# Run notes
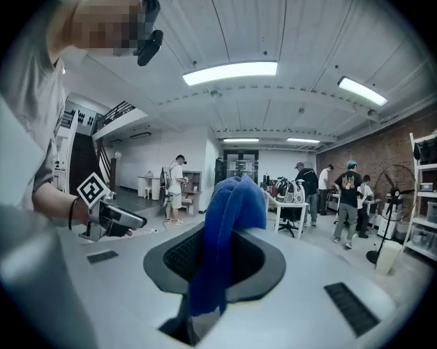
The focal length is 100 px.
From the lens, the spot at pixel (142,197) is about 328 centimeters away.
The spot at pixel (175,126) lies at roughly 316 centimeters from the camera.
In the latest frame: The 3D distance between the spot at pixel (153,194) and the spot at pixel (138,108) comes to 259 centimeters.
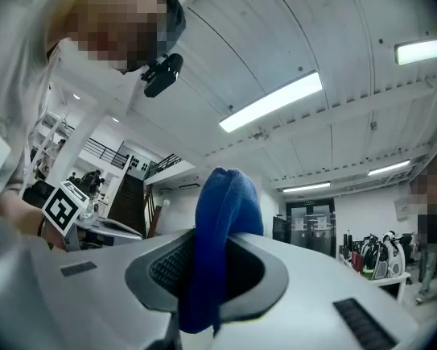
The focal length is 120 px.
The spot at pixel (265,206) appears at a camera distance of 308 centimeters.
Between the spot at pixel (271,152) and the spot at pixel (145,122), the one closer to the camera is the spot at pixel (145,122).
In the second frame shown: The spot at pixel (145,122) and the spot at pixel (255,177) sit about 298 centimeters from each other.
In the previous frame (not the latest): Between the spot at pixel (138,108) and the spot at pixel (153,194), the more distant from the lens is the spot at pixel (153,194).
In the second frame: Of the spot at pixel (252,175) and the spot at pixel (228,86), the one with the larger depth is the spot at pixel (252,175).
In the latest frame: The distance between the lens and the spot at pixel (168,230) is 505 centimeters.
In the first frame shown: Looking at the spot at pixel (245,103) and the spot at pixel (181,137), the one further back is the spot at pixel (181,137).
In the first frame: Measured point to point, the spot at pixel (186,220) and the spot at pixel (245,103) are 319 centimeters apart.
